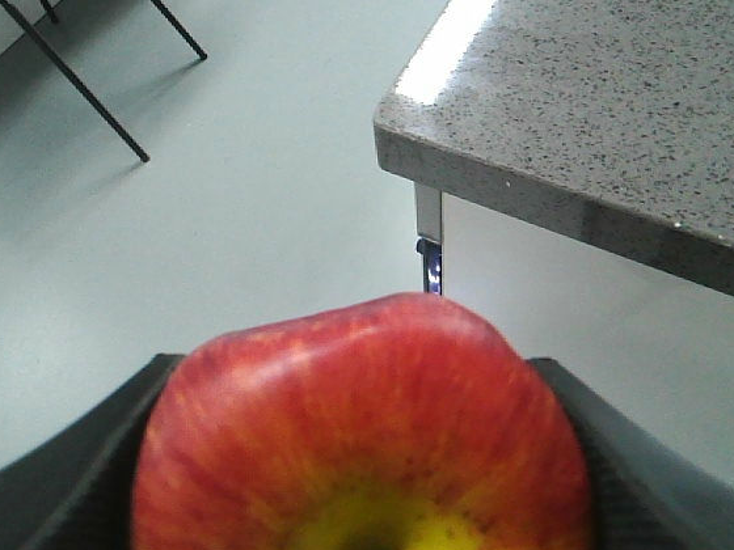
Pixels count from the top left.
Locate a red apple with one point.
(361, 452)
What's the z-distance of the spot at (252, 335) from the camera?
0.10 meters
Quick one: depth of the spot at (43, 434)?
1.22 meters
